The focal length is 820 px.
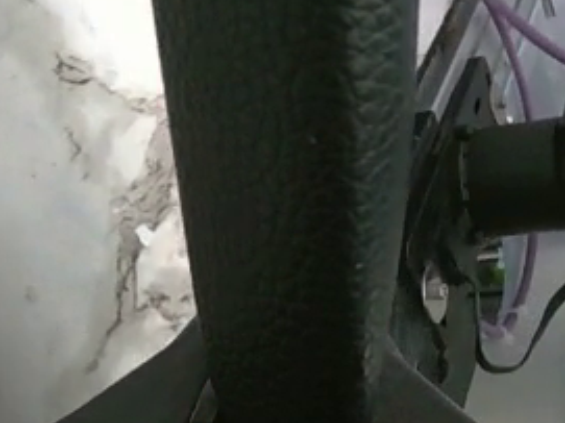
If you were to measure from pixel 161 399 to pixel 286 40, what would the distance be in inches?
1.86

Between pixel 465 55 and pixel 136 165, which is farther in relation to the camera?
pixel 465 55

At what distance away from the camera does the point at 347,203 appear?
0.232ft

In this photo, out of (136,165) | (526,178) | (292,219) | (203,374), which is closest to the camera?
(292,219)

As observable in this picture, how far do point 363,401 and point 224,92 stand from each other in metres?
0.035

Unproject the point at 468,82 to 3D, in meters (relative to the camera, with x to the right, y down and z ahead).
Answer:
(0.113, -0.079, 0.491)

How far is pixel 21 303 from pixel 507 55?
1.477 feet

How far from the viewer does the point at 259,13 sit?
0.063m

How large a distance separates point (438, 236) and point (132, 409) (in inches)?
13.55

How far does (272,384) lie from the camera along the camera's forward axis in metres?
0.080

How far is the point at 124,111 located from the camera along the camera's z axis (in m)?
0.240

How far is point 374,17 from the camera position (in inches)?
2.52

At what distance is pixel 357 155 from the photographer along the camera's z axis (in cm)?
6.9

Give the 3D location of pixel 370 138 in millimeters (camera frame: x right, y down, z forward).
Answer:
(7, -6, 69)

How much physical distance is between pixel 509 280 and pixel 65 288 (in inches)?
14.74

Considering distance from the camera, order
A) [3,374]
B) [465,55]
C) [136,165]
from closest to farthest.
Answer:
1. [3,374]
2. [136,165]
3. [465,55]

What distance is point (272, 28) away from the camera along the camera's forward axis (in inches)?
2.48

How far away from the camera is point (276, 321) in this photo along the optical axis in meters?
0.077

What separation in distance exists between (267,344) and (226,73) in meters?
0.027

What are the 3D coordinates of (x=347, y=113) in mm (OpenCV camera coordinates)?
(5, -8, 67)

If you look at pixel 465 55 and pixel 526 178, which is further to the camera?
pixel 465 55

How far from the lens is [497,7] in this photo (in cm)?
55.9
